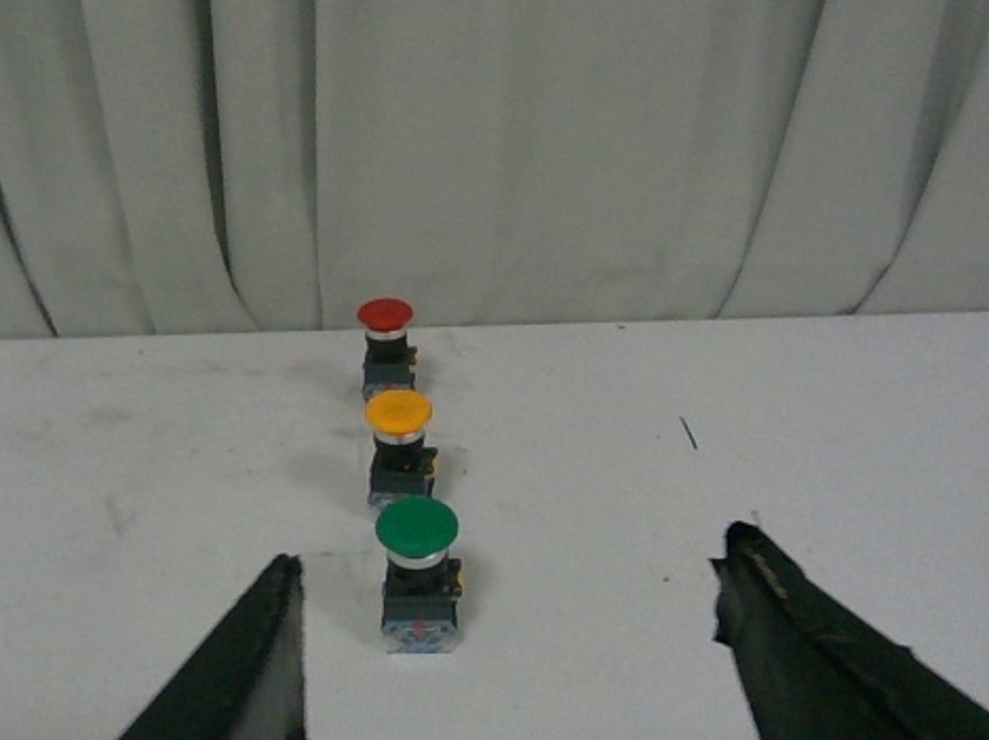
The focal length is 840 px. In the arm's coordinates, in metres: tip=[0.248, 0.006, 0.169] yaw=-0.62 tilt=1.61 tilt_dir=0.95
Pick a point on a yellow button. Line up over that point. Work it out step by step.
Yellow button: pixel (397, 443)
Spot straight below the gripper: below the picture
Error right in the picture ≈ -0.022 m
Error up in the picture ≈ 0.325 m
Picture right, in the arm's axes = (cos(yaw), sin(yaw)) = (cos(-0.62), sin(-0.62)) = (0.814, -0.581)
Picture up, in the arm's axes = (-sin(yaw), cos(yaw)) = (0.581, 0.814)
Move = error right * picture right + error up * picture up = -0.022 * (0.814, -0.581) + 0.325 * (0.581, 0.814) = (0.171, 0.277) m
Target = tip + move = (0.248, 0.006) + (0.171, 0.277) = (0.419, 0.283) m
Distance to move = sqrt(0.171^2 + 0.277^2) = 0.326 m
Lined up already (within 0.02 m)? 0.326 >= 0.02, so no
